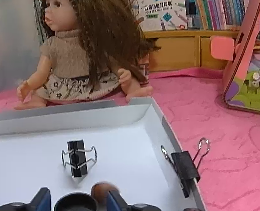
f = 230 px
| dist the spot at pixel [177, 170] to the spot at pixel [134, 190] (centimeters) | 4.6 |
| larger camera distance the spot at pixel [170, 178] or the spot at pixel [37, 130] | spot at pixel [37, 130] |
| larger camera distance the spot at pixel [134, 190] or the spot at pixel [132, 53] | spot at pixel [132, 53] |
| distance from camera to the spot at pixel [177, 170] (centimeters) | 17.3 |
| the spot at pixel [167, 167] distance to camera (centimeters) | 21.0 |
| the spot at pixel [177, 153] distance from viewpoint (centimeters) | 18.7 |
